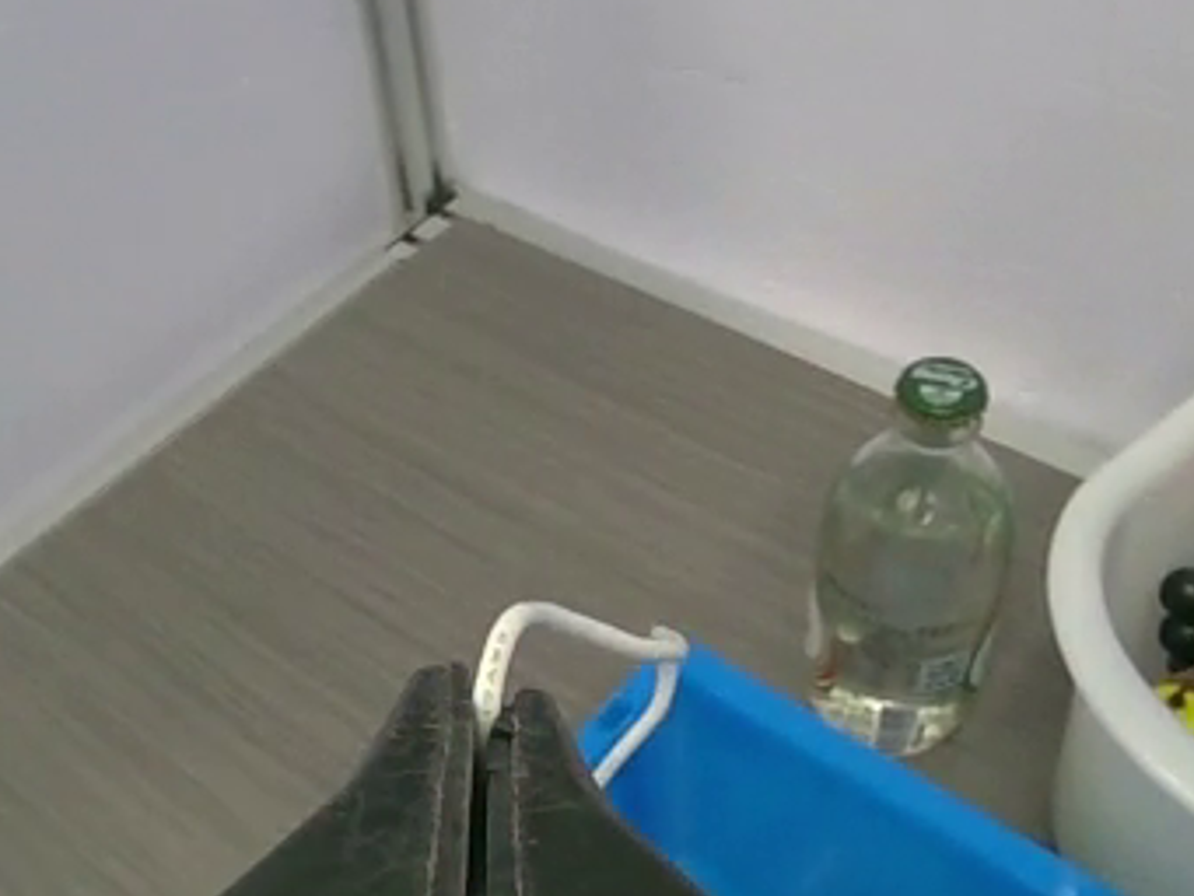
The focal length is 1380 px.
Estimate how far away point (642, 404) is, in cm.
66.8
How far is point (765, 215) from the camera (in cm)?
68.5
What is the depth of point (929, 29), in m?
0.564
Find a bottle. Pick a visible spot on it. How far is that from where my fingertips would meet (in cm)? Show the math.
Where the fingertips would meet: pixel (480, 717), depth ≈ 14.9 cm
Bottle: pixel (915, 526), depth ≈ 43.9 cm
Forward = object depth - fingertip depth = 43.9 - 14.9 = 29.0 cm
Right of the fingertips ≈ 13.4 cm
Down from the fingertips ≈ -2.6 cm
Total distance = √(forward² + right² + down²) = √(29.0² + 13.4² + (-2.6)²) = 32.1 cm
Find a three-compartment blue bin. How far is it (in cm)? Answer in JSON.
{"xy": [807, 834], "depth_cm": 42.7}
